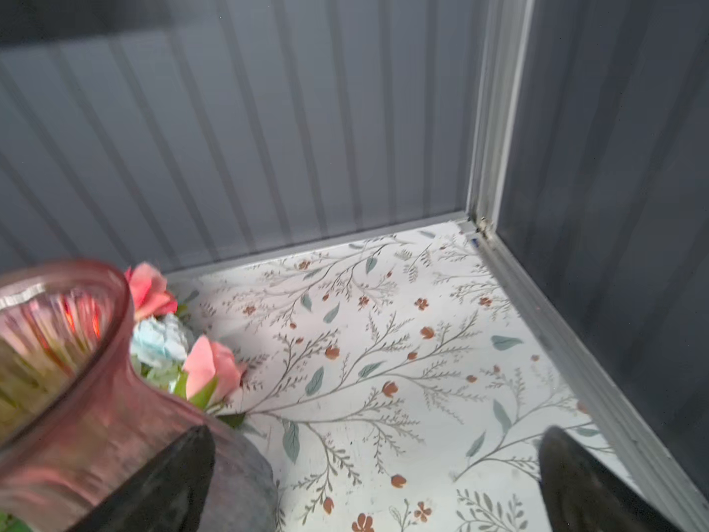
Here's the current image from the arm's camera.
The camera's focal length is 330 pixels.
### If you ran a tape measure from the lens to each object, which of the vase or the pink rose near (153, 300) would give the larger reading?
the pink rose

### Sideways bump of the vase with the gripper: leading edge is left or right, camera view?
left

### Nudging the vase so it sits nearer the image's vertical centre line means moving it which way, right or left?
right

